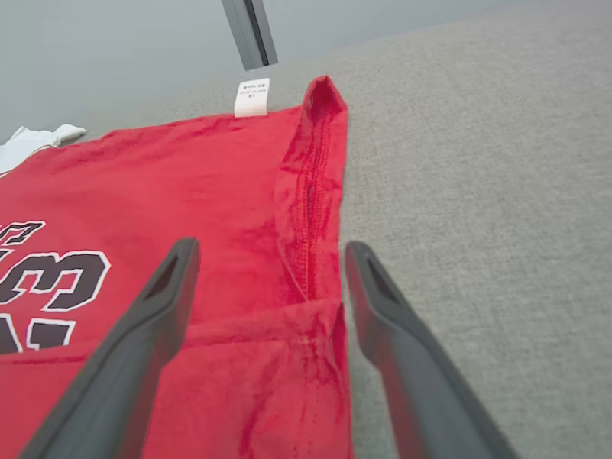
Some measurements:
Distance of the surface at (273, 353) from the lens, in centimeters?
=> Looks like 13.6 centimeters.
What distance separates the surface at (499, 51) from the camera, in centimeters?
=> 28.9 centimeters, roughly.
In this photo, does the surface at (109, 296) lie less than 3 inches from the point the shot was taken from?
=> No
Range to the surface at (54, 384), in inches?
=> That's 6.2 inches.
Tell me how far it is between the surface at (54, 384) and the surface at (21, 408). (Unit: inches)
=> The distance is about 0.7 inches.
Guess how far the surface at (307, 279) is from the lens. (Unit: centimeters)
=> Around 16.7 centimeters.
